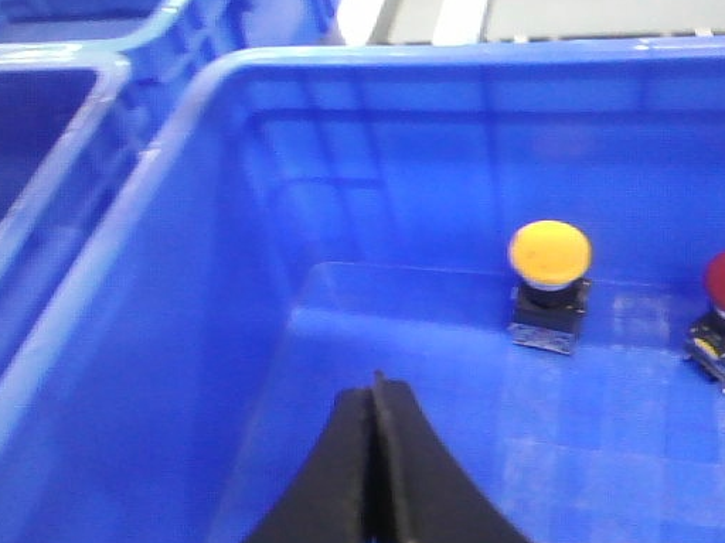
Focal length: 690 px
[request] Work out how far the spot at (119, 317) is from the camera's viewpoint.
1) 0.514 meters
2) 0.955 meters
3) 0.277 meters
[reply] 3
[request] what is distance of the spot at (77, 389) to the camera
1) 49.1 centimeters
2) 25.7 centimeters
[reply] 2
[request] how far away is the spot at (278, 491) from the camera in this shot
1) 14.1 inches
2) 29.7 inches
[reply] 1
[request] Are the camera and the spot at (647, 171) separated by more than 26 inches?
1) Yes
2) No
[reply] 2
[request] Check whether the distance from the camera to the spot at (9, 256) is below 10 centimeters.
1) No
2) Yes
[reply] 1
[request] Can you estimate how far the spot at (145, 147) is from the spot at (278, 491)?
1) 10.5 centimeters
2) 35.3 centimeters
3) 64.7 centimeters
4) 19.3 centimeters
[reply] 4
